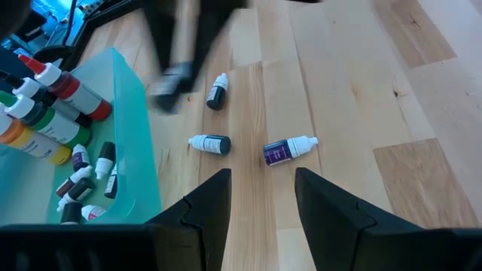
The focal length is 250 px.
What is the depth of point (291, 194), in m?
0.209
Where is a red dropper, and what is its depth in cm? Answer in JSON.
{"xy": [38, 66], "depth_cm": 29.7}
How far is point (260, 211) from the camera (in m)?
0.211
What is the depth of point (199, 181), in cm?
25.1
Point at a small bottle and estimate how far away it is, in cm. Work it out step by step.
Pixel: (285, 150)
Endpoints: (264, 157), (317, 139)
Apparent span = √((317 − 264)² + (157 − 139)²) = 56 px
Physical span ≈ 4.9 cm
Distance = focal length × physical span ÷ apparent span = 250 × 4.9 ÷ 56 = 21.9 cm
